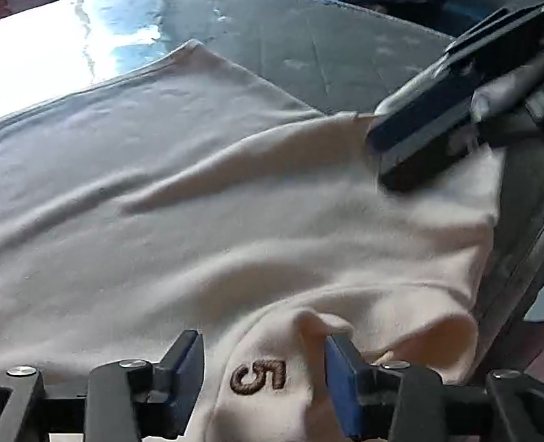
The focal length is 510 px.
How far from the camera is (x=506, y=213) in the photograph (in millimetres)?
273

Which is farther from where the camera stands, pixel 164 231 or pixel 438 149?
pixel 164 231

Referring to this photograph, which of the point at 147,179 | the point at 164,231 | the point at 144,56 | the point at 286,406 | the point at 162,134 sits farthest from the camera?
the point at 144,56

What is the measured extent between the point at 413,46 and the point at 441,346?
401 mm

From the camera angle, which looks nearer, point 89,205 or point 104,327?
point 104,327

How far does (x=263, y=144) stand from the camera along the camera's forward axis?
0.962ft

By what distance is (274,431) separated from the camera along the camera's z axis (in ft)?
0.474

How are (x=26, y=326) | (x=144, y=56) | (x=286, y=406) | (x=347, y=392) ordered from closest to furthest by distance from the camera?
1. (x=347, y=392)
2. (x=286, y=406)
3. (x=26, y=326)
4. (x=144, y=56)

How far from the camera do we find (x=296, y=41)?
484mm

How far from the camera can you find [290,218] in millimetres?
258

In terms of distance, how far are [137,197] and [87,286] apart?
70 millimetres

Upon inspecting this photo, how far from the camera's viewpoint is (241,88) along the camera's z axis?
37.4cm

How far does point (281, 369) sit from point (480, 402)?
8.5cm

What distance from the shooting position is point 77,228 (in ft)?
0.812

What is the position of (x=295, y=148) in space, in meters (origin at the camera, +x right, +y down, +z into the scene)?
(0.014, -0.043, 0.294)

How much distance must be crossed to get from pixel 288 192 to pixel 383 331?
0.386 feet

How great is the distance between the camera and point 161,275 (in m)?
0.221

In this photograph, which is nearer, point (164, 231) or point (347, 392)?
point (347, 392)

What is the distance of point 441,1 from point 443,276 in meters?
1.655

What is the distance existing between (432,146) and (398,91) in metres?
0.203

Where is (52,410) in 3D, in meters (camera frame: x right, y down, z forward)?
(-0.044, 0.038, 0.089)

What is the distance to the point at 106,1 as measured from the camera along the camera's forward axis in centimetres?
62.2

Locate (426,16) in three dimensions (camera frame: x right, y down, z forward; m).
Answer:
(0.527, -0.695, 1.555)
